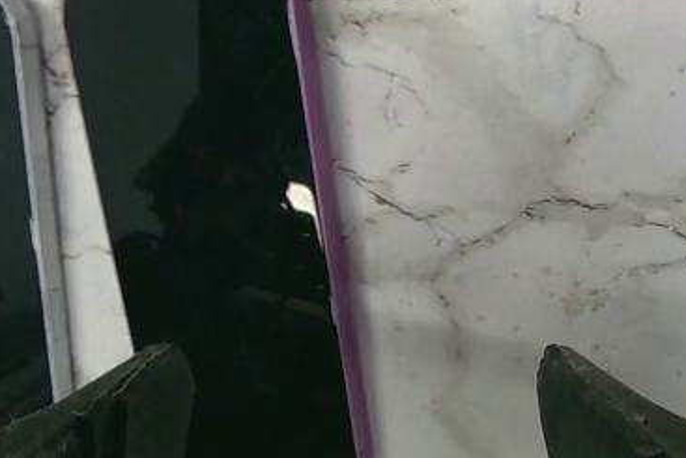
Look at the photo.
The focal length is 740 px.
Which sideways direction, left or right, would bring the gripper nearer to the purple phone as the camera sees it? left
Which side of the purple phone do I put my fingers on to slide it farther from the gripper, right or left, in the camera view? right
